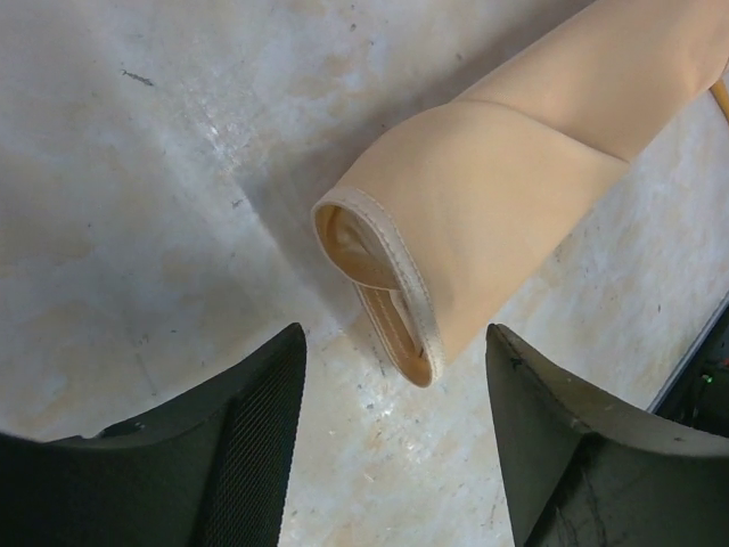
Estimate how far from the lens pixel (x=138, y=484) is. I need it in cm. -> 5.5 centimetres.
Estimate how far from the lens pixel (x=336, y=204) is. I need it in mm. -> 134 millimetres.
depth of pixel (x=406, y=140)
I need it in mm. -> 147 millimetres.
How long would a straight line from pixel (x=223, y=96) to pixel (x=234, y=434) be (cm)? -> 9.3 centimetres.
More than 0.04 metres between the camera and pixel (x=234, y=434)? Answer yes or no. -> Yes.
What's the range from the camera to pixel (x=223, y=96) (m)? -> 0.136 metres.
